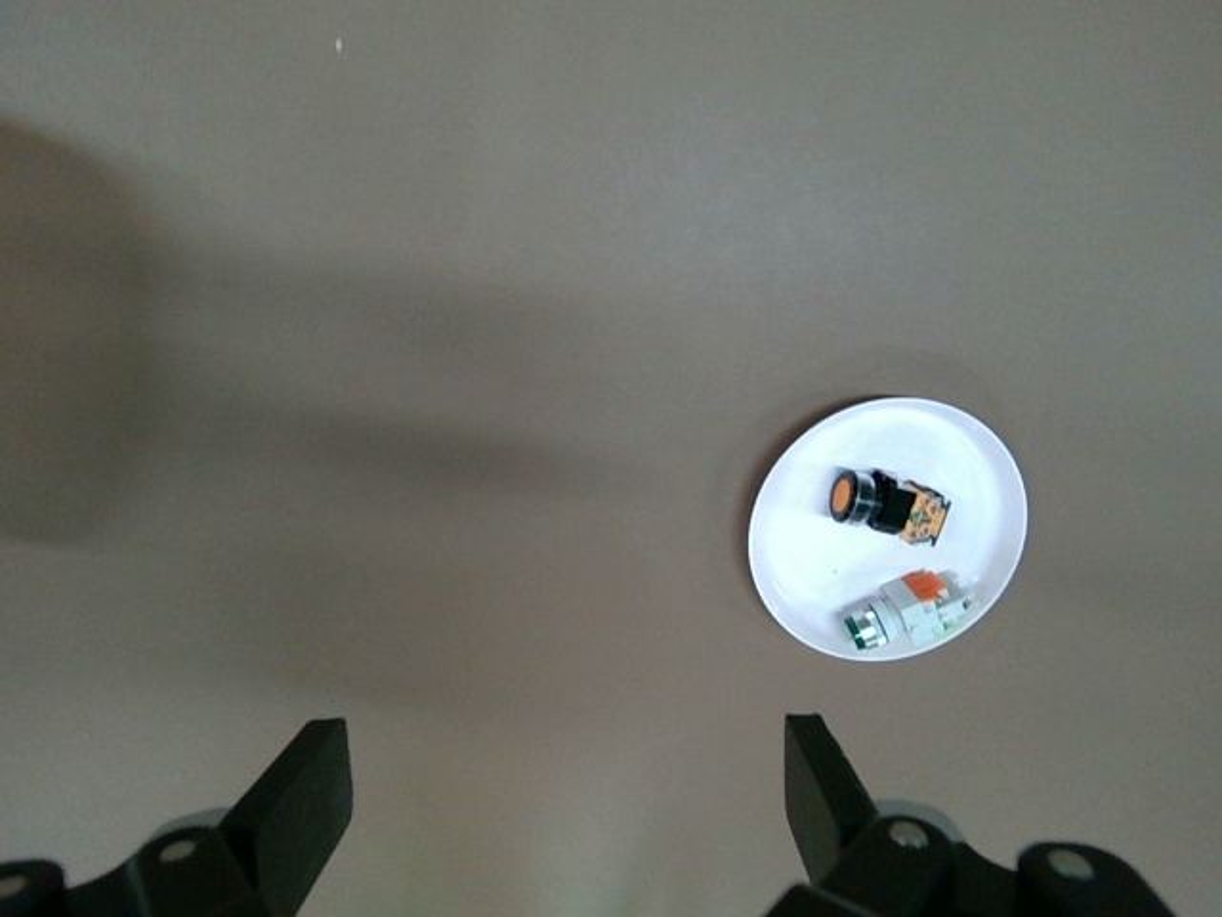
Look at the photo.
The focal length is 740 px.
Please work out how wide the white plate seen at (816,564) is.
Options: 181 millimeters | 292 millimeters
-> 181 millimeters
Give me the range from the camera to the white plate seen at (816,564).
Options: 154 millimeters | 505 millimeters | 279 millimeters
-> 505 millimeters
